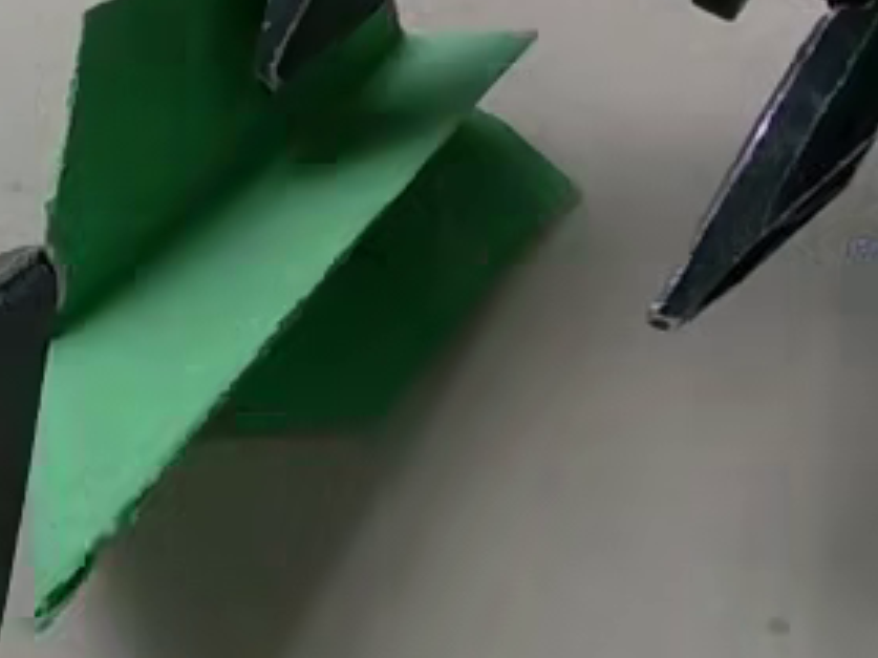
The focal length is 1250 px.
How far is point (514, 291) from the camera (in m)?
0.232
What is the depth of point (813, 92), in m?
0.177
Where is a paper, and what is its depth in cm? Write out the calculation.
Position in the image: (215, 199)
Endpoints: (86, 30), (349, 422)
Apparent span = sqrt((349 - 86)^2 + (422 - 30)^2) = 472 px
True span ≈ 7.6 cm
Distance from the camera = focal length * true span / apparent span = 1250 * 7.6 / 472 = 20.1 cm
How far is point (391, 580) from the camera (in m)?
0.187
